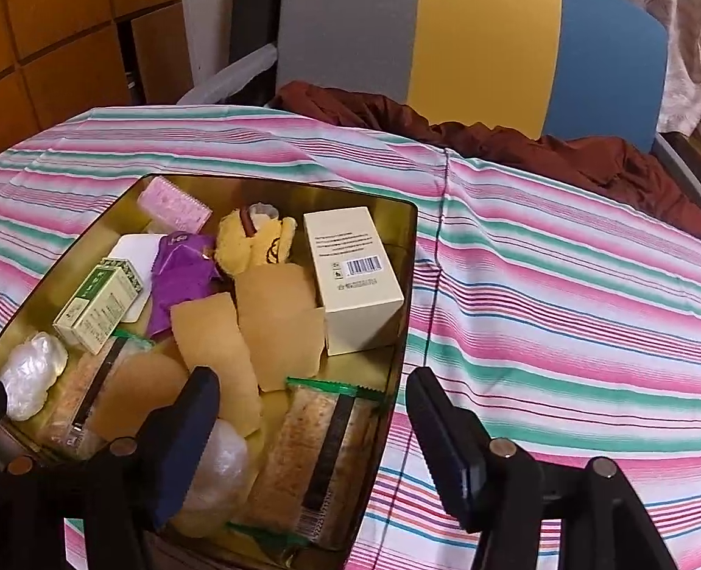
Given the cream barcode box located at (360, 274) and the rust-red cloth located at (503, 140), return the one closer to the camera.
cream barcode box
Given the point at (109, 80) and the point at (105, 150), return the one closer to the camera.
point at (105, 150)
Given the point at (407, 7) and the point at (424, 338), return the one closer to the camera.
point at (424, 338)
